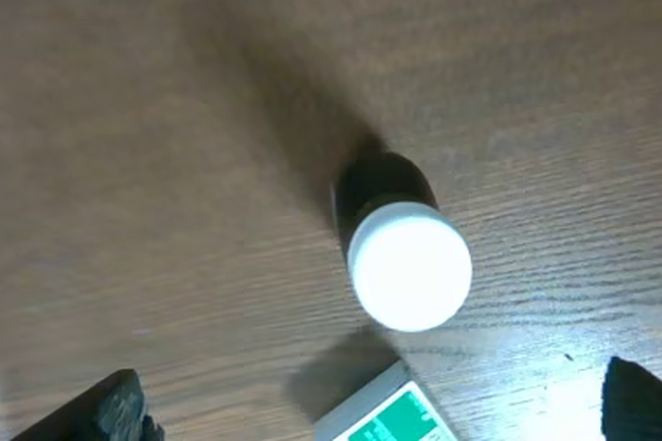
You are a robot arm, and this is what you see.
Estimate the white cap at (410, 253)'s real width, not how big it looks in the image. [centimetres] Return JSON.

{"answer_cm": 3.2}

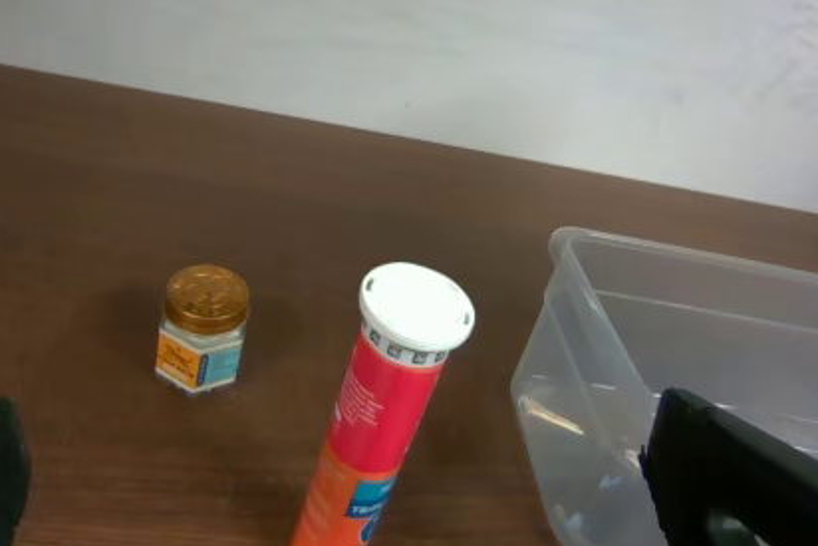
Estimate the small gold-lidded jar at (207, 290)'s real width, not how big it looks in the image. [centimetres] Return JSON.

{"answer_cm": 3.9}

